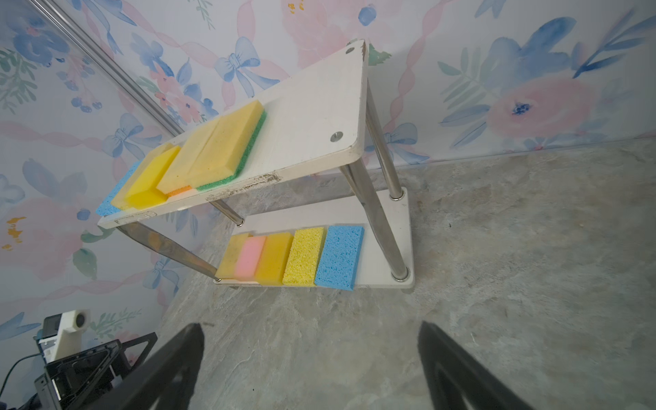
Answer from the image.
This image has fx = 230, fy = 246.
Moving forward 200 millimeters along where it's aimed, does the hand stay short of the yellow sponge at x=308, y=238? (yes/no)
Yes
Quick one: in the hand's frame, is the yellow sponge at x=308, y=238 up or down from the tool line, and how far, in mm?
205 millimeters down
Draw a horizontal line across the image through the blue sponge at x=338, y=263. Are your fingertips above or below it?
Below
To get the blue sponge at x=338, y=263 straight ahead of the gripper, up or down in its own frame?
Down
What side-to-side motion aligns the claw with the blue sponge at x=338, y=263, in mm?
56 millimeters right
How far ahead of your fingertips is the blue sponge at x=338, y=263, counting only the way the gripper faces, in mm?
Around 283 millimeters
